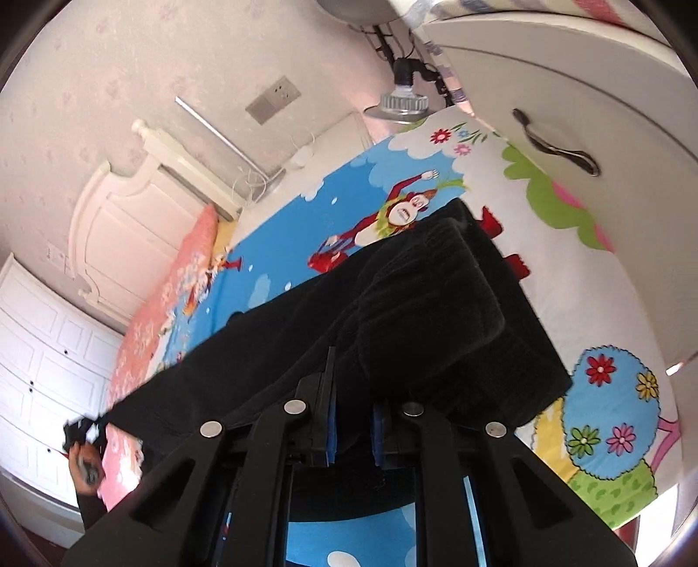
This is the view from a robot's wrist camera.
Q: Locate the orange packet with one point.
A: no orange packet in view
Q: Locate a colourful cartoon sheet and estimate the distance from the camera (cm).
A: (306, 227), 44 centimetres
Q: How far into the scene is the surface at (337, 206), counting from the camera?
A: 41 centimetres
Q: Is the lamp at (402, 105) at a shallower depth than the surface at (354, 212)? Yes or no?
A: no
